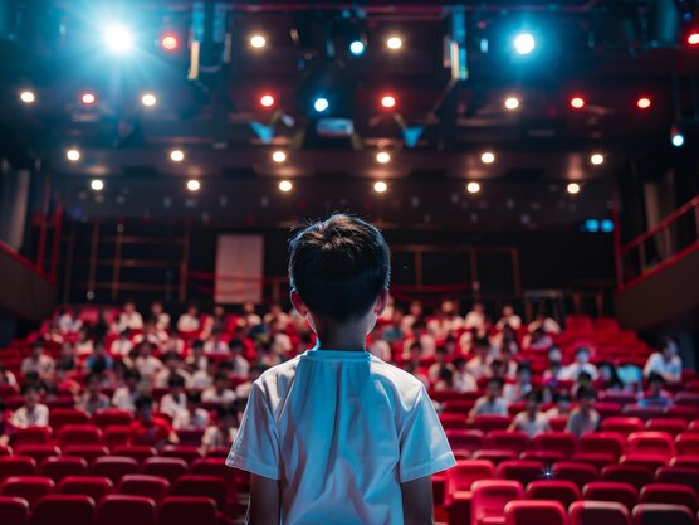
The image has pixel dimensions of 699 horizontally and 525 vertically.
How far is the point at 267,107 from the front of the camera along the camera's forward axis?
1044cm

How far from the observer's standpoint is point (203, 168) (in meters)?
12.8

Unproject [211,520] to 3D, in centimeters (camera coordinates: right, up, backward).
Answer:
(-75, -140, -399)

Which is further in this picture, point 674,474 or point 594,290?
point 594,290

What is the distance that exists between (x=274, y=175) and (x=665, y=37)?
7.48m

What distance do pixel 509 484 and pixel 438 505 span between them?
75 centimetres

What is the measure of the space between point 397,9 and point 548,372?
445 centimetres

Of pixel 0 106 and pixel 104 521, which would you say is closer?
pixel 104 521

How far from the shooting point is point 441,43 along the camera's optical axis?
9229mm

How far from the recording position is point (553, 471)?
189 inches

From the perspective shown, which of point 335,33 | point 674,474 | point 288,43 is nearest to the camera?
point 674,474

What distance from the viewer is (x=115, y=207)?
13205 millimetres

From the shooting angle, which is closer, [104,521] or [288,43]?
[104,521]

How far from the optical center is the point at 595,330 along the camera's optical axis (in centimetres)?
1161

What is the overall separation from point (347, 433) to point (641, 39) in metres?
7.17

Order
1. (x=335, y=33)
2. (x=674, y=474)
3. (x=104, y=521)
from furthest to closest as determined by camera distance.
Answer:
1. (x=335, y=33)
2. (x=674, y=474)
3. (x=104, y=521)

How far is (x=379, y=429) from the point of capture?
48.0 inches

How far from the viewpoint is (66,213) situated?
1324cm

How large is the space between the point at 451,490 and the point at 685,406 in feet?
12.6

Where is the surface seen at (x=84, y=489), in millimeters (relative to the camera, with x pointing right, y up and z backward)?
(-1575, -1347, -4363)

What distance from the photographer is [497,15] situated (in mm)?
7607

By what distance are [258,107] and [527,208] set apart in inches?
214

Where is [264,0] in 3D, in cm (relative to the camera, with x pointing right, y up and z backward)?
(-96, 295, -830)
